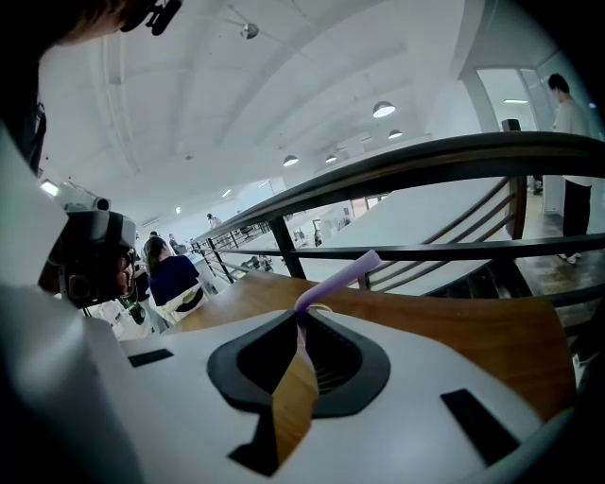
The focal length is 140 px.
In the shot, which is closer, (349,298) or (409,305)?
(409,305)

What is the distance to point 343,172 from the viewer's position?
31.0cm

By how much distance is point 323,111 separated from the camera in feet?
11.952

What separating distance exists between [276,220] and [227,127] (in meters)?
4.550

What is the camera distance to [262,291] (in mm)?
527

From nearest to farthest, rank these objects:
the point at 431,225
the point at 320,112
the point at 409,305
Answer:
the point at 409,305, the point at 431,225, the point at 320,112

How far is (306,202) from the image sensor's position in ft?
1.387

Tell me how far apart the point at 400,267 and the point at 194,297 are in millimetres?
2506

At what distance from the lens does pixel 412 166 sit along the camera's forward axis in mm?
210

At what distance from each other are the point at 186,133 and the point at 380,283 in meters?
5.538

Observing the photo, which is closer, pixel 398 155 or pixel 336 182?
pixel 398 155

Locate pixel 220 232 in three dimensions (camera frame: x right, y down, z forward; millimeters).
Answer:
(-673, -71, 1094)

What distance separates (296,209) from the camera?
0.466 metres

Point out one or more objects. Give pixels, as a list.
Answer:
- purple straw (337, 281)

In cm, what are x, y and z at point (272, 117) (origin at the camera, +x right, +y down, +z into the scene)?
(-86.7, -374.4, 348.4)

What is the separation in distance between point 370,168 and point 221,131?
16.120 ft

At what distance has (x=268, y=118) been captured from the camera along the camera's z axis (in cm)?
347.5

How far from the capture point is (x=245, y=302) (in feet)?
1.611
